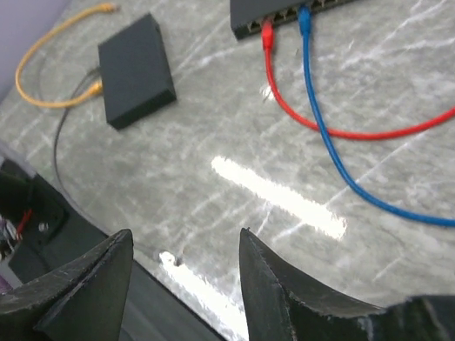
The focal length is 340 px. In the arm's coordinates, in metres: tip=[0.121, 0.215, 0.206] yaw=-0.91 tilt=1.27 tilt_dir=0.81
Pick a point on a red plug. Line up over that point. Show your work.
Red plug: at (268, 35)
Where the gripper would land: (291, 284)
Gap right in the picture ≈ 0.005 m (as if seen from straight overhead; perspective puts the point's pixel left of the landing spot)
Gap up in the picture ≈ 0.285 m
Picture right, in the arm's axes = (cos(yaw), sin(yaw)) = (cos(-0.91), sin(-0.91)) = (0.614, -0.790)
Picture up, in the arm's axes = (-sin(yaw), cos(yaw)) = (0.790, 0.614)
Move = gap right × picture right + gap up × picture up = 0.005 × (0.614, -0.790) + 0.285 × (0.790, 0.614) = (0.228, 0.171) m
New position = tip + move = (0.121, 0.215) + (0.228, 0.171) = (0.349, 0.386) m
Distance to move = √(0.228² + 0.171²) = 0.285 m
Already lined up (within 0.02 m)? 0.285 ≥ 0.02, so no
